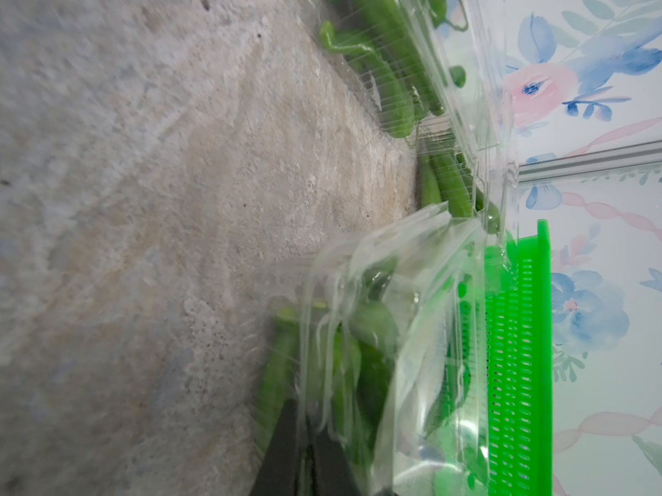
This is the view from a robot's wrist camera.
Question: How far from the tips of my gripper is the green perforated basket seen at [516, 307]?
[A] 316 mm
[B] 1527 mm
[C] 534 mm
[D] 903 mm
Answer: A

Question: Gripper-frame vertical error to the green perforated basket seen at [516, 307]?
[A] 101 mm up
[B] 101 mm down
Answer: B

